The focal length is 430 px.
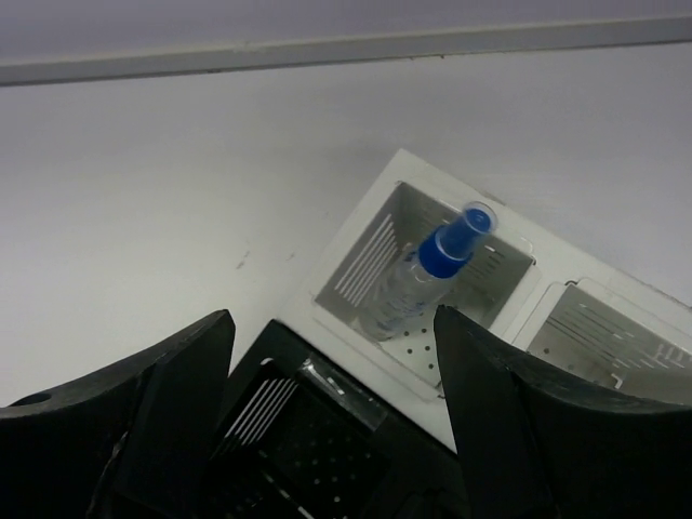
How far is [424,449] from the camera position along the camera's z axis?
0.596 feet

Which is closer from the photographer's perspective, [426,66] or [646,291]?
[646,291]

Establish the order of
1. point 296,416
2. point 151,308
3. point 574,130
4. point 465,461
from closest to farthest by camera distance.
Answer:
point 465,461 → point 296,416 → point 574,130 → point 151,308

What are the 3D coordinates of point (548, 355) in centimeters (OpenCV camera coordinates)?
(13.0, 6.0, 27.5)

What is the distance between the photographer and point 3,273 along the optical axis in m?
0.397

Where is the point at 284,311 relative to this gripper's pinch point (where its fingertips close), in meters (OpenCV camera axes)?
(-0.025, 0.005, 0.058)

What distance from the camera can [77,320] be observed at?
372 millimetres

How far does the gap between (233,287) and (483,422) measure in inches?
11.28

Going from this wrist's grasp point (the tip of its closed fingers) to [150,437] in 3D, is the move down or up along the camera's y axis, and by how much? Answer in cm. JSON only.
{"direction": "down", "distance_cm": 1.7}

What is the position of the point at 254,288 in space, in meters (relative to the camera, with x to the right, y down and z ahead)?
(-0.077, 0.021, 0.351)

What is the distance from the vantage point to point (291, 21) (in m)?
0.398

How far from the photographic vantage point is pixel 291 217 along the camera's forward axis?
36.0 cm

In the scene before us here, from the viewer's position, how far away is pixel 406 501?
0.178 m

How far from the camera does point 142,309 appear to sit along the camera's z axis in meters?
0.363

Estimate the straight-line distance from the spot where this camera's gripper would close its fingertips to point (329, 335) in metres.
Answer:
0.053

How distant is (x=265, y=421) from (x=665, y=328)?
0.212 meters

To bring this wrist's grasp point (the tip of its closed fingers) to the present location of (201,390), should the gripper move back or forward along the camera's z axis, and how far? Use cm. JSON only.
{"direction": "back", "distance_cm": 3.2}

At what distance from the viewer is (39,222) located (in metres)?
0.404

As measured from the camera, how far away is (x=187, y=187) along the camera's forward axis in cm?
38.5

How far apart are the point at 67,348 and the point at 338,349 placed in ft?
0.968

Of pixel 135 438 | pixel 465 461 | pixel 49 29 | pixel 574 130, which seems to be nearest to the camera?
pixel 135 438

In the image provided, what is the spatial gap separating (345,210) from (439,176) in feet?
0.493

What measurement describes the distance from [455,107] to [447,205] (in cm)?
19.0

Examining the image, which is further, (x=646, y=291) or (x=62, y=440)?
(x=646, y=291)

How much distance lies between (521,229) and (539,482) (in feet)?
0.473

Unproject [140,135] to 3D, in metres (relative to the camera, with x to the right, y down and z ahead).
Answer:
(-0.201, -0.122, 0.409)
